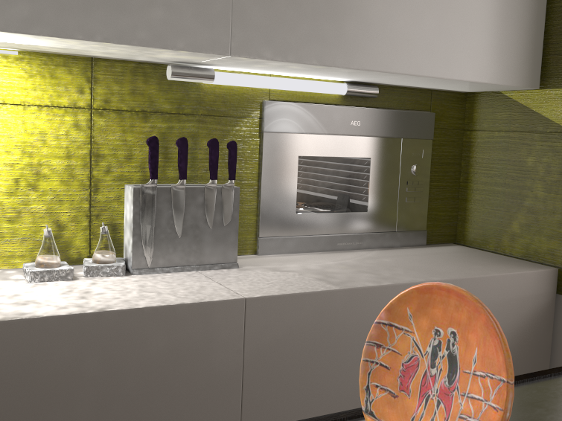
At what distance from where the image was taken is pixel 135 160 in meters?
1.80

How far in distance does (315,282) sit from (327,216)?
47 cm

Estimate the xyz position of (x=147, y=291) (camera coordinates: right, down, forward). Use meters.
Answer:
(-0.30, 0.19, 1.51)

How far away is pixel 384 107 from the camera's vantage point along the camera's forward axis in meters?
2.18

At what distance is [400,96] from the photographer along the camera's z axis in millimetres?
2208

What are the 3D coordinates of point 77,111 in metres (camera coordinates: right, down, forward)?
(-0.53, -0.26, 1.71)

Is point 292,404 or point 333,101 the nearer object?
point 292,404

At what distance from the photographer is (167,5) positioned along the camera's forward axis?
146cm

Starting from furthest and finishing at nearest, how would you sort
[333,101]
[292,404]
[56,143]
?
[333,101] > [56,143] > [292,404]

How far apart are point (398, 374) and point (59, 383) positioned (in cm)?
88

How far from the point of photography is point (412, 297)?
658 mm

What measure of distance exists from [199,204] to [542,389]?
1063 millimetres

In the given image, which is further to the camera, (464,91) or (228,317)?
(464,91)

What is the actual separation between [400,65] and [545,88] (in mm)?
571

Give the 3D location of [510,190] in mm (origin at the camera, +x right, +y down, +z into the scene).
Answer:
(763, -66, 2181)

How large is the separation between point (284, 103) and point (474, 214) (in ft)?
2.72

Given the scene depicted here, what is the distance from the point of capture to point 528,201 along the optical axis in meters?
2.11

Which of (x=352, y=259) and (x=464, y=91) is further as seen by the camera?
(x=464, y=91)

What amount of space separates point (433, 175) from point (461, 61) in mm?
533

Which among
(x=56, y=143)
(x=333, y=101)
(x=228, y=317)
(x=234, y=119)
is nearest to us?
(x=228, y=317)

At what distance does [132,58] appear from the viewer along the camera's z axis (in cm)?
170

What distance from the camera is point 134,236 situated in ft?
5.49

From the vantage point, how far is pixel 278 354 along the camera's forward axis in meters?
1.55
